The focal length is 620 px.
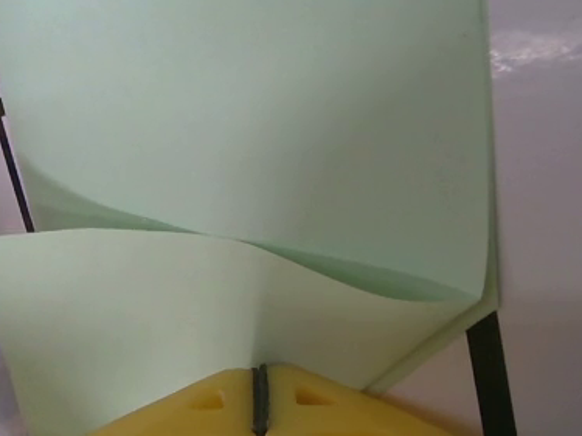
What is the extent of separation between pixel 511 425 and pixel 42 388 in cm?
10.4

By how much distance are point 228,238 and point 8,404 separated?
0.12m

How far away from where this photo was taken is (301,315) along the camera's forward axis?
85 millimetres

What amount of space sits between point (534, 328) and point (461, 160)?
0.062 ft

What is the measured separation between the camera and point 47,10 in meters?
0.10

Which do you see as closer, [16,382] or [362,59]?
[362,59]

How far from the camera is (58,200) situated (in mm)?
119

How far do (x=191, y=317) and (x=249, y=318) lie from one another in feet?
0.04

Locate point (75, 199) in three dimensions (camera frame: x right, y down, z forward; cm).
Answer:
(-4.1, -0.4, 11.5)

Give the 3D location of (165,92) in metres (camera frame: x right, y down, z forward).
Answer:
(-0.019, -0.019, 0.089)

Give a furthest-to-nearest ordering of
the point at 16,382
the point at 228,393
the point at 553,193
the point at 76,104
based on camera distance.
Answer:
the point at 16,382, the point at 76,104, the point at 228,393, the point at 553,193

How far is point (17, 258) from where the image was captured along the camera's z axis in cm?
12.1

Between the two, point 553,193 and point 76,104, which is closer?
point 553,193

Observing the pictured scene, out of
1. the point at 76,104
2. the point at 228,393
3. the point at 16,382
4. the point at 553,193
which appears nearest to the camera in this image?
the point at 553,193

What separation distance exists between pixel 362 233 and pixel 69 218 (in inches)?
2.66

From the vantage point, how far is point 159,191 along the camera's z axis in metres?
0.10

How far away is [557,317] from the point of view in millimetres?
64

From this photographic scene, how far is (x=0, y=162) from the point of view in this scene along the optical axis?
0.13 m

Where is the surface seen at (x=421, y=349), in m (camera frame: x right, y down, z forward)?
(0.016, 0.016, 0.076)

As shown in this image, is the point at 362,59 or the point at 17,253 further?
the point at 17,253

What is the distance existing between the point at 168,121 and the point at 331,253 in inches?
1.28

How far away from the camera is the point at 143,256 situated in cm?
10.3

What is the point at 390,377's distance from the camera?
8.1 centimetres
